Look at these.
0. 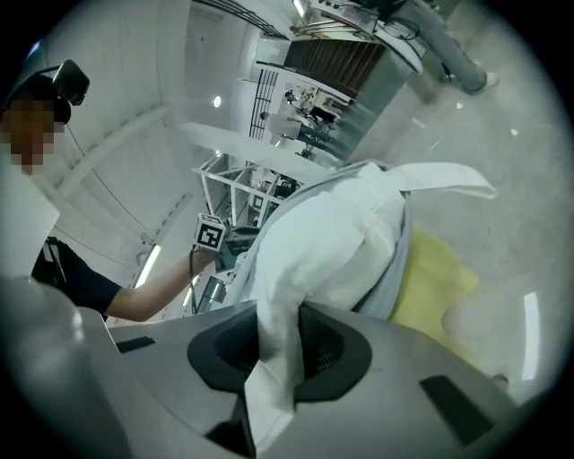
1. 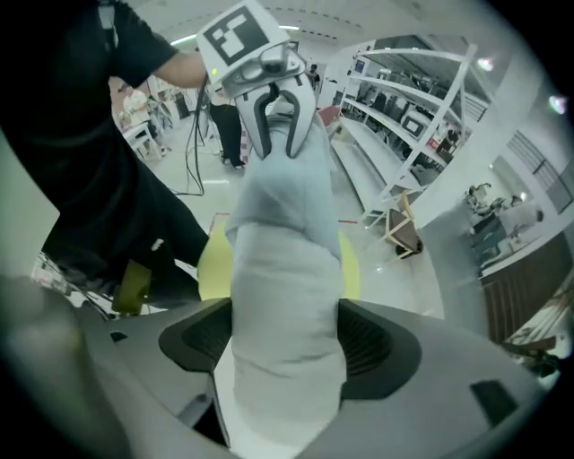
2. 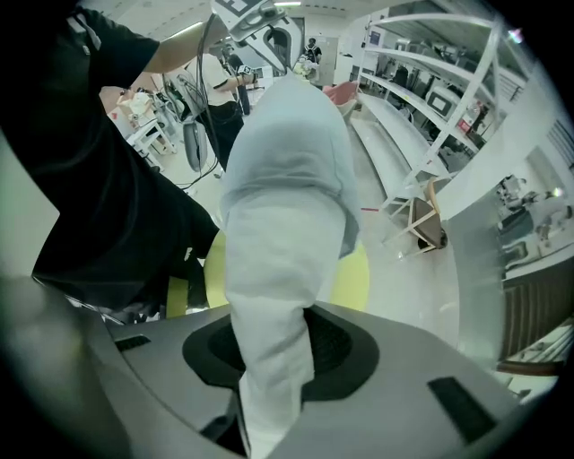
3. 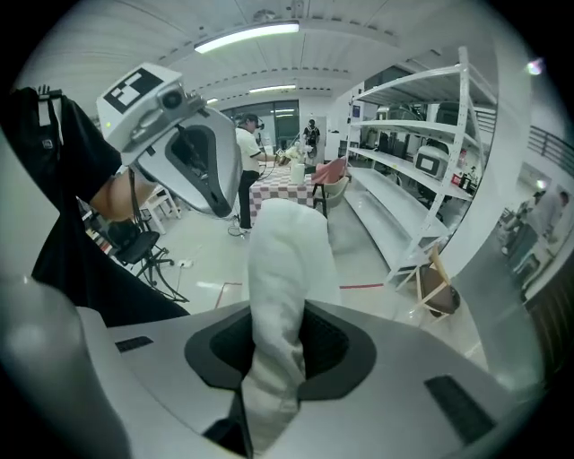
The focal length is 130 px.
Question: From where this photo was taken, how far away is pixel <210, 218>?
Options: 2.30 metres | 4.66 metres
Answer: 2.30 metres

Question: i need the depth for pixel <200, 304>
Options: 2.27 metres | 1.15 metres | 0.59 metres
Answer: 1.15 metres

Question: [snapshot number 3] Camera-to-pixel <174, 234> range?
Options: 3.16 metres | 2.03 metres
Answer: 2.03 metres

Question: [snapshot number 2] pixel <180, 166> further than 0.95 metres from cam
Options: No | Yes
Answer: Yes

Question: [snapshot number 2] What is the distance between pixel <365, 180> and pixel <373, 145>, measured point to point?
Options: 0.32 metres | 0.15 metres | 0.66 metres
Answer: 0.66 metres

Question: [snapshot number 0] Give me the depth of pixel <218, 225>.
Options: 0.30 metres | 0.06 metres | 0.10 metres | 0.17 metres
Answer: 0.30 metres

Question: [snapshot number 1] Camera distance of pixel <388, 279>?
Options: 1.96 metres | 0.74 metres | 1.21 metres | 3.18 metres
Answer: 1.21 metres

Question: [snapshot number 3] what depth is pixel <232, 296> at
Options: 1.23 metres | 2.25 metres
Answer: 1.23 metres

